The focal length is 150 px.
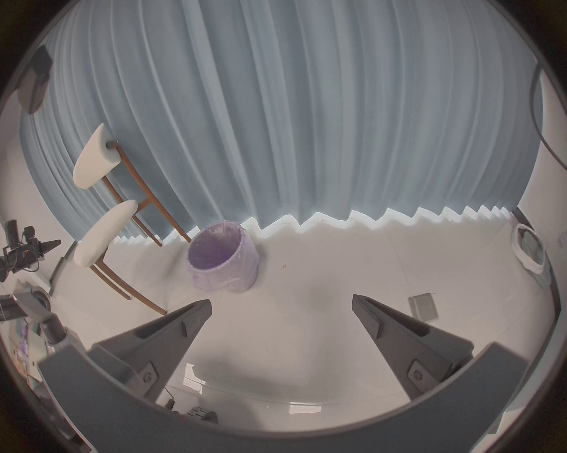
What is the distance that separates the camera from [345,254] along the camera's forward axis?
0.666 meters

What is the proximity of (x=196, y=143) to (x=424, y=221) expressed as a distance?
1.261 m

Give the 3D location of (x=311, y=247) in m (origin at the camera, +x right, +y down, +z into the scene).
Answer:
(0.132, 0.098, 0.726)

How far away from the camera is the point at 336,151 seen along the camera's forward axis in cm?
54.3

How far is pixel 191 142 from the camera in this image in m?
0.513

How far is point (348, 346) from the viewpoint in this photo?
1.315 feet

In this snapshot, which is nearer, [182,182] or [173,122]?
[173,122]

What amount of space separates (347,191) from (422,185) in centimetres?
40.3

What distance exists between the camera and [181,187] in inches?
26.92

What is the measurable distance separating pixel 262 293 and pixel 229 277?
186 mm

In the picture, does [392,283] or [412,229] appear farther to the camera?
[412,229]

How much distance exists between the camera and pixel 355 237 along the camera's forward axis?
0.727 m

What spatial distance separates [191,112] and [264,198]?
49.3 centimetres

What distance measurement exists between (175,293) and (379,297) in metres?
0.895

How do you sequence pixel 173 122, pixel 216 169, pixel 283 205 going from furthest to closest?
1. pixel 283 205
2. pixel 216 169
3. pixel 173 122

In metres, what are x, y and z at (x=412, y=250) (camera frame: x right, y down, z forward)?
(0.631, 0.115, 0.611)

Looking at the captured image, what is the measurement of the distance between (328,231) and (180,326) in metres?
0.779

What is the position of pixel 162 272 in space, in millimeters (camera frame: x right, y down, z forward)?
(-680, 255, 697)

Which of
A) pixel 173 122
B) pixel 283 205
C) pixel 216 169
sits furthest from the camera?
pixel 283 205

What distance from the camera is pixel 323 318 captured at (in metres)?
0.486

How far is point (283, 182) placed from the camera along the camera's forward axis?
0.728 m

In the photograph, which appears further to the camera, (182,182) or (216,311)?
(182,182)

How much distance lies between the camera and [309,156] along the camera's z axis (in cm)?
58.6
